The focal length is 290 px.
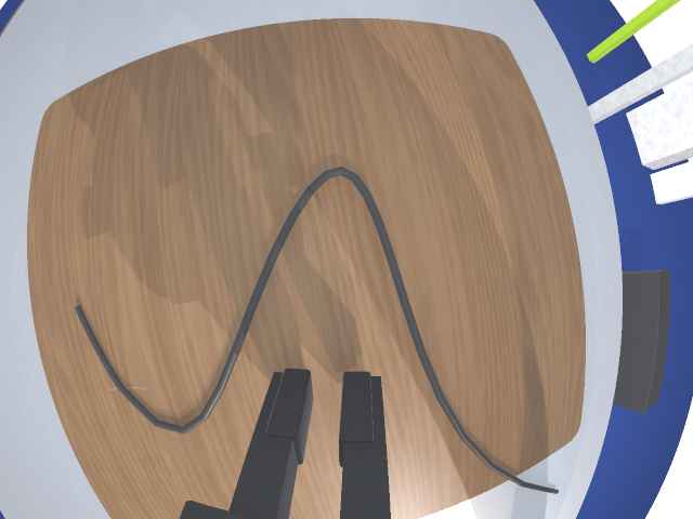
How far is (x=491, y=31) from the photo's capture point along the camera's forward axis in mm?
147

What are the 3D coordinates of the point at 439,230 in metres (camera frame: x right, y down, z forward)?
(0.042, -0.013, 0.128)

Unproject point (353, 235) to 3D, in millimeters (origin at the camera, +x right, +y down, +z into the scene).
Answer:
(3, -10, 122)

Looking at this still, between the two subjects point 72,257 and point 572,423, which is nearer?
point 72,257

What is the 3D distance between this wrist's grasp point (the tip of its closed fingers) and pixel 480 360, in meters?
0.075

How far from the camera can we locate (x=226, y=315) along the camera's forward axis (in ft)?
0.372

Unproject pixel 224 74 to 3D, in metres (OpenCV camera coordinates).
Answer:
(-0.063, -0.096, 0.120)

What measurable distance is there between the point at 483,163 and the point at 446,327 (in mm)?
85

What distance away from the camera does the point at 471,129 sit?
0.441ft

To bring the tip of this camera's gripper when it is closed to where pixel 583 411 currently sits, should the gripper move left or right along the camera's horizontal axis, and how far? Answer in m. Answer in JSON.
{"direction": "right", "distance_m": 0.175}

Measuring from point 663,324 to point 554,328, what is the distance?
1666 mm

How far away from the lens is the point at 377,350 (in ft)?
0.395

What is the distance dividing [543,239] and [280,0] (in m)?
0.214

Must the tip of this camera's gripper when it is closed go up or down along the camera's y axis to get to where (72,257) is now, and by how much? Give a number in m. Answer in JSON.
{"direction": "up", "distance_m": 0.052}

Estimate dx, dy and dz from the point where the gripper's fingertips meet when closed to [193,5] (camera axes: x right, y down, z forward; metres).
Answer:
(-0.094, -0.219, 0.012)

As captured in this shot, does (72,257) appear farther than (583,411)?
No

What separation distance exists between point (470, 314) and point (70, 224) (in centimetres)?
21.1

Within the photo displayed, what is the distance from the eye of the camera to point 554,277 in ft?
0.446

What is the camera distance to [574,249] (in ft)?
0.458

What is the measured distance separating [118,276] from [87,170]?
2.54 inches

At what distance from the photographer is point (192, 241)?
0.113m

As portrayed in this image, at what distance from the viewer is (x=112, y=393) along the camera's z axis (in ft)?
0.334

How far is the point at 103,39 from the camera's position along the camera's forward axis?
11.1 centimetres

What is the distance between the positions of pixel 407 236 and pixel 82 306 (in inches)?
6.51
